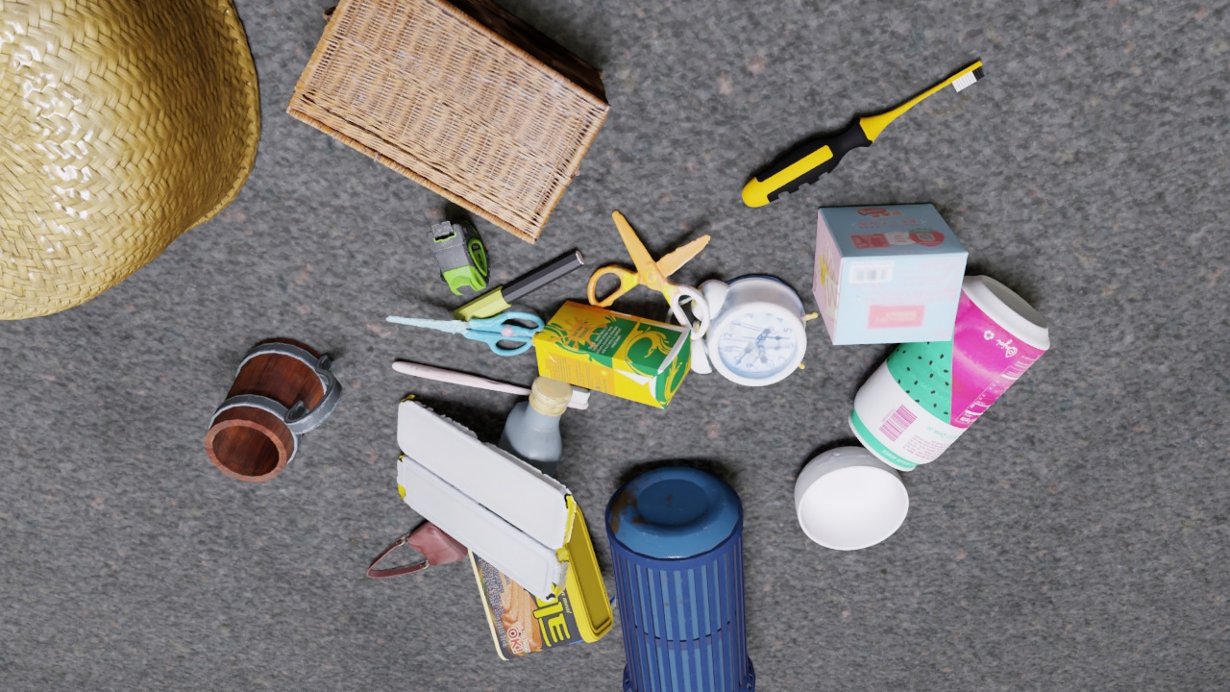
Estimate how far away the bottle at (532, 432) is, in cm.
79.6
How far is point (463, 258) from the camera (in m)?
0.691
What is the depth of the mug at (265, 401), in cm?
75.9
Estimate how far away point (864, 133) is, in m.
0.654
